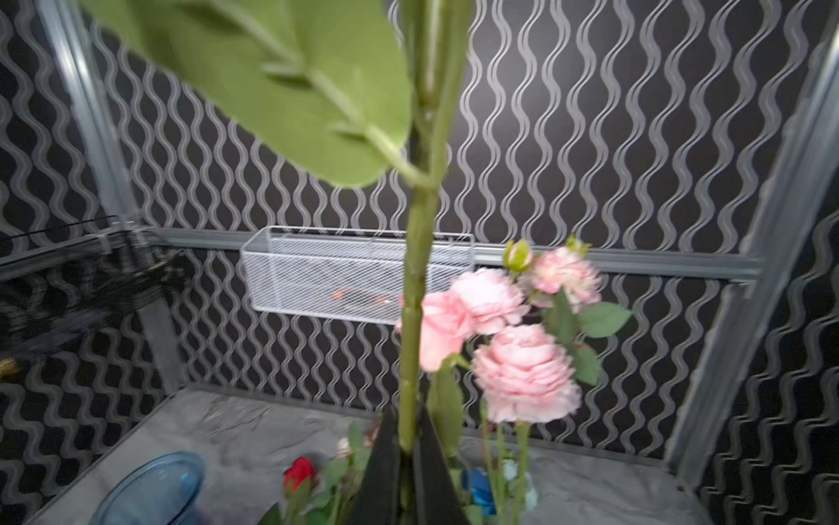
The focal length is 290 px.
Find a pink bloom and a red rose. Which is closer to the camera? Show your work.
Pink bloom: pixel (522, 369), depth ≈ 20.3 cm
Red rose: pixel (301, 471), depth ≈ 52.3 cm
Compare the depths: 20.3 < 52.3
Answer: pink bloom
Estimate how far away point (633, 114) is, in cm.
44.5
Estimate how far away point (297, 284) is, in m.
0.493
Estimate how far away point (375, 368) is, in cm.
69.0
